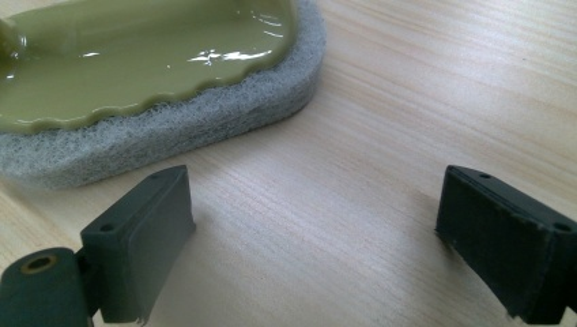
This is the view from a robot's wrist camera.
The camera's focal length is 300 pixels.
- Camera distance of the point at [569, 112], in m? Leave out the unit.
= 0.124
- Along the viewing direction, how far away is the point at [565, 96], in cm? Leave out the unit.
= 12.8
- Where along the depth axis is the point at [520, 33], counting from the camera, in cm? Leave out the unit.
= 14.7
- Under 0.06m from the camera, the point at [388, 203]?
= No.
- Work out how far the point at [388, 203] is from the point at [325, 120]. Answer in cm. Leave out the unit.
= 4.1
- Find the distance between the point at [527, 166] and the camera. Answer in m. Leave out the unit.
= 0.112
